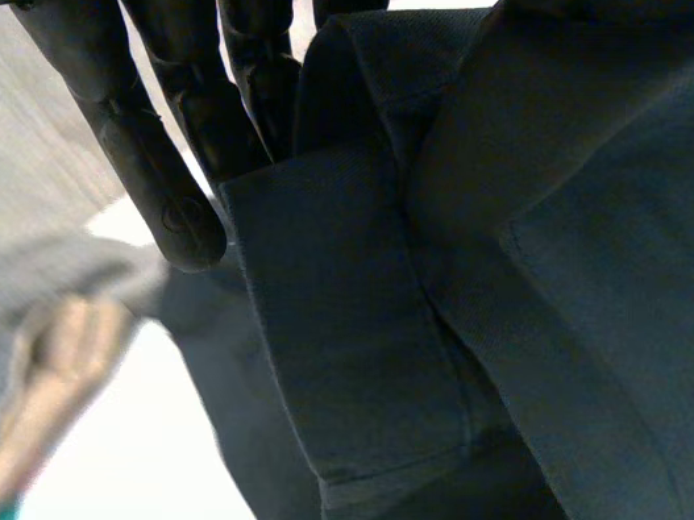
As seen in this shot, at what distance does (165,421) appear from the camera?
31.4 centimetres

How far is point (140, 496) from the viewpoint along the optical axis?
0.915ft

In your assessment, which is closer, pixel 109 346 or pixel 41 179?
pixel 109 346

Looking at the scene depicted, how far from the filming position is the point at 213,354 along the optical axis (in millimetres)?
346

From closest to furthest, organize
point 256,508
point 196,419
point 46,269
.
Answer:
1. point 256,508
2. point 196,419
3. point 46,269

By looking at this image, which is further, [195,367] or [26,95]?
[26,95]

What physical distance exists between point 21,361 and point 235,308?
0.452 feet

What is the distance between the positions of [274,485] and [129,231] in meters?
0.434

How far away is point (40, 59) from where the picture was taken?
620 millimetres

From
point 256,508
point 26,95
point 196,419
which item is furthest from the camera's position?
point 26,95

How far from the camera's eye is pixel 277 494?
26.0cm

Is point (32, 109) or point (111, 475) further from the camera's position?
point (32, 109)

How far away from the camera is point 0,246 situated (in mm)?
632

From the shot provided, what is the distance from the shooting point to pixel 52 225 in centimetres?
66.5

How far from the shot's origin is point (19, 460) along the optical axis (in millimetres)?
290

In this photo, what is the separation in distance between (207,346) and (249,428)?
83 millimetres

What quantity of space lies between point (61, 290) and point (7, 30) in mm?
371

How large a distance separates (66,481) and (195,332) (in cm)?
12.1

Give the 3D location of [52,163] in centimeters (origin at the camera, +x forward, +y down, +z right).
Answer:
(65.1, -12.4, -38.0)

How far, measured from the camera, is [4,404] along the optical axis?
0.294 m

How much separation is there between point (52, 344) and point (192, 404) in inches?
4.25

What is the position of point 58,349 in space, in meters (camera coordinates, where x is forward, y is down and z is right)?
(0.338, 0.060, -0.193)

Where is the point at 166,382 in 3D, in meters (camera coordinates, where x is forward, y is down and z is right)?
(0.341, 0.082, -0.121)
